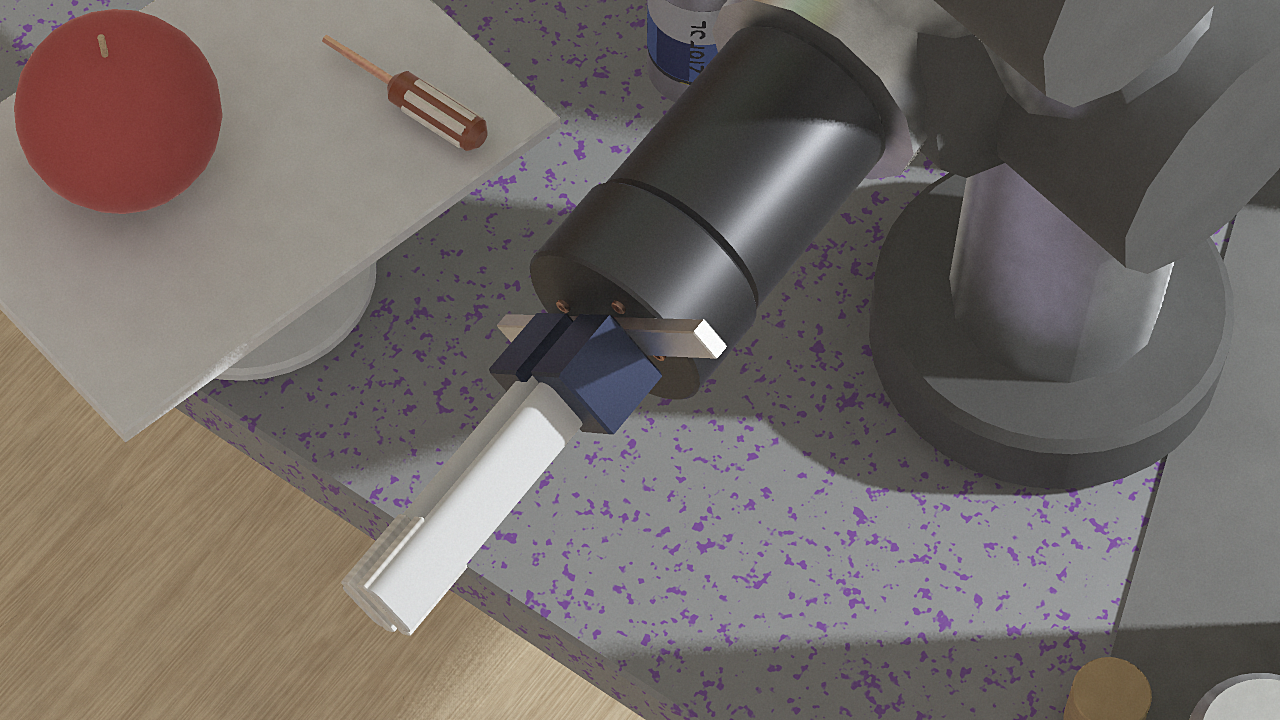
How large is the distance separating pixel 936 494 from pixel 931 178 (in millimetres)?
148

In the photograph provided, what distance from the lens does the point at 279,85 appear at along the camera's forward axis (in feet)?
3.789

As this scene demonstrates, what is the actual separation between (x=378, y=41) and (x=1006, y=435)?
285 mm

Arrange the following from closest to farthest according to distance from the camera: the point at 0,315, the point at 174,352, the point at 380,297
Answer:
the point at 174,352, the point at 380,297, the point at 0,315

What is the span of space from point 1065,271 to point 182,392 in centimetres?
32.0

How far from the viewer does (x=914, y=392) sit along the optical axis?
1152 mm

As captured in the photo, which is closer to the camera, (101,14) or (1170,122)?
(1170,122)

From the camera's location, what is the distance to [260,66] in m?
1.160

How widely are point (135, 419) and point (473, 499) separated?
199 mm

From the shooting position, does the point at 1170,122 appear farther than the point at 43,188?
No

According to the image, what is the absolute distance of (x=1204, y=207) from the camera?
1.032 meters

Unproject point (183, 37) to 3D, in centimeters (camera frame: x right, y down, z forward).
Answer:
(-16.6, -11.7, 109.7)

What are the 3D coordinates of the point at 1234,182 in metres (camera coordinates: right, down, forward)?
(0.204, -0.061, 1.036)

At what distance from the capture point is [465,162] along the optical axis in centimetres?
113.7

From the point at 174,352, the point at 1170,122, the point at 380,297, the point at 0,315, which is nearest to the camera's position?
the point at 1170,122

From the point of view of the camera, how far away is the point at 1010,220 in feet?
3.529

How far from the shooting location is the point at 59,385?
2.217 metres

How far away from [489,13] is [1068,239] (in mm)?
323

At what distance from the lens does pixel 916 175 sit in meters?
1.241

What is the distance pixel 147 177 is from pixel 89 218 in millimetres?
51

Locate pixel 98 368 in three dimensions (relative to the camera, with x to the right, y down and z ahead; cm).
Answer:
(-19.5, 0.3, 108.9)

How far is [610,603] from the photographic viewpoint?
3.734ft

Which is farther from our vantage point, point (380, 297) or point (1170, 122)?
point (380, 297)
